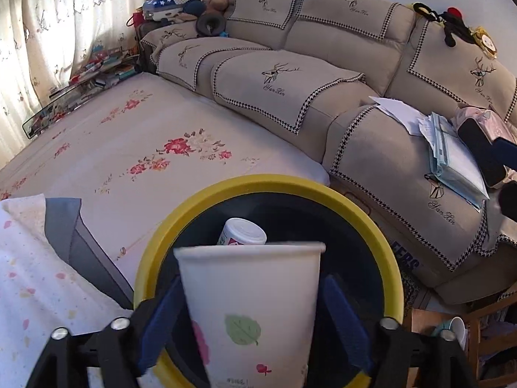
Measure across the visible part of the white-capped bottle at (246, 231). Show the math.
True size ≈ 4.5 cm
Opposite edges: (221, 231), (263, 231)
Size in the image = 263 - 221 = 42 px
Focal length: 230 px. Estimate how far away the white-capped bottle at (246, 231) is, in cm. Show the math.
Depth = focal length × true size / size in the image = 230 × 4.5 / 42 = 24.6 cm
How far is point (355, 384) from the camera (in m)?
0.130
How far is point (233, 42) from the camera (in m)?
1.178
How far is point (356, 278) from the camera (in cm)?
22.1
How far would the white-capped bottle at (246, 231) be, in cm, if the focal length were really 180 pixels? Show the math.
Depth = focal length × true size / size in the image = 180 × 4.5 / 42 = 19.3 cm
